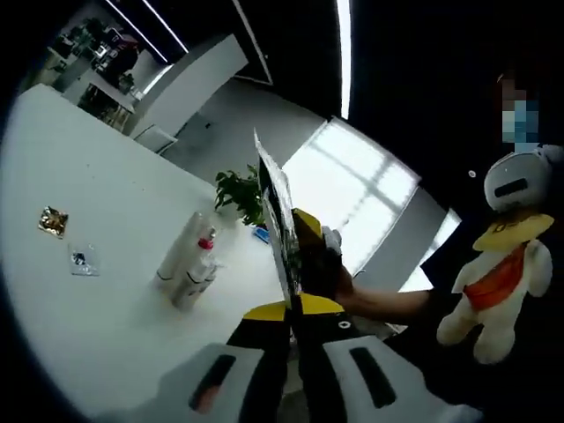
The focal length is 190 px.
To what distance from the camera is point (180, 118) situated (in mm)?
2378

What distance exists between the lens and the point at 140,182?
530 mm

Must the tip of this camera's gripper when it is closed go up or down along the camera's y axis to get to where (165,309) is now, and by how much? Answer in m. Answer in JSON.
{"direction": "down", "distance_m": 0.124}

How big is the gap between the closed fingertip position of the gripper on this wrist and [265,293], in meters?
0.565

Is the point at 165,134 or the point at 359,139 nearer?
the point at 165,134

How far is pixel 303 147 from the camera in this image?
9.076ft

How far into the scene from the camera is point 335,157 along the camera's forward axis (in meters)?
2.682

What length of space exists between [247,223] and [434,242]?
268.2 centimetres

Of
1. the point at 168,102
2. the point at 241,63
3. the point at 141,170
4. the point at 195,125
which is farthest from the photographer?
the point at 195,125

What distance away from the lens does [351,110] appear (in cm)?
225.9

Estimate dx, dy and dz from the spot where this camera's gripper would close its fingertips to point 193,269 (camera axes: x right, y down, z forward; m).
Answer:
(-0.151, 0.046, 0.147)

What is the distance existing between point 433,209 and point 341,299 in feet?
9.445

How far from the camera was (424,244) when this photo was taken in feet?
7.039

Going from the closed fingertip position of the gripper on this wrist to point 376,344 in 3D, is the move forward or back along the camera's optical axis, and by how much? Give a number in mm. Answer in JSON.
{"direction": "back", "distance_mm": 74}

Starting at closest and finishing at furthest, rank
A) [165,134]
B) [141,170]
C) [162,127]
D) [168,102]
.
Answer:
[141,170] → [165,134] → [168,102] → [162,127]

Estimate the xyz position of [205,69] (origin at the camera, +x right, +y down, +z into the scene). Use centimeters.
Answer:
(-123.8, -218.8, 204.9)

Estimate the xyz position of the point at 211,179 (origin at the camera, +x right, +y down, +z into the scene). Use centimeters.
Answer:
(-123.5, -52.4, 286.7)

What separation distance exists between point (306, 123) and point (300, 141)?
1.197 feet

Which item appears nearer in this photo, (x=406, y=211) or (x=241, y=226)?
(x=241, y=226)

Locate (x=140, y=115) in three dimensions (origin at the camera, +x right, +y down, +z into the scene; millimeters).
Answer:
(-2108, -1393, 1802)

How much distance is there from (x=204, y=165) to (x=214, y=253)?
2761 mm

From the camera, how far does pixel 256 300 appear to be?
532 millimetres

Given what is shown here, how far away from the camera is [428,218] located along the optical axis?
219.4 cm

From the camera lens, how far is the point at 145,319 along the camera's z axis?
19.1cm

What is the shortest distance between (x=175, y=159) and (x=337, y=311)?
3.831m

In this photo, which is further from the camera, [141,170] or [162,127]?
[162,127]

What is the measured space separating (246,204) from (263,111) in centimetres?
261.8
